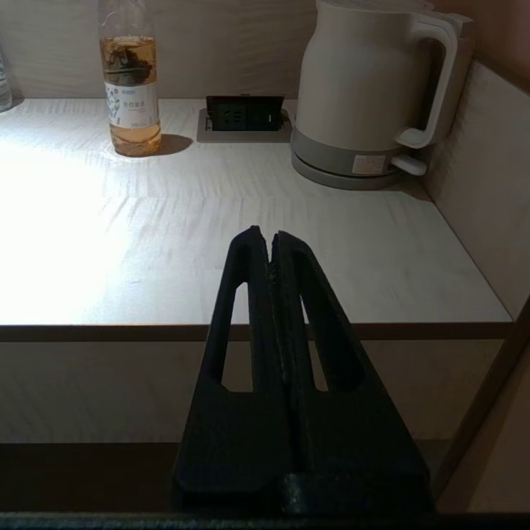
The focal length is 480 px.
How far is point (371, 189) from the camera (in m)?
0.552
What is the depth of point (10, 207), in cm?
51.1
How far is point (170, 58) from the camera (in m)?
0.752
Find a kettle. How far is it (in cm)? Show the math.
Location: (359, 133)
Edge pixels: (300, 77), (454, 109)
Span in pixels = √((454 − 300)² + (109 − 77)²) = 157 px
True span ≈ 16.9 cm
Distance = focal length × true span / span in pixels = 480 × 16.9 / 157 = 51.7 cm
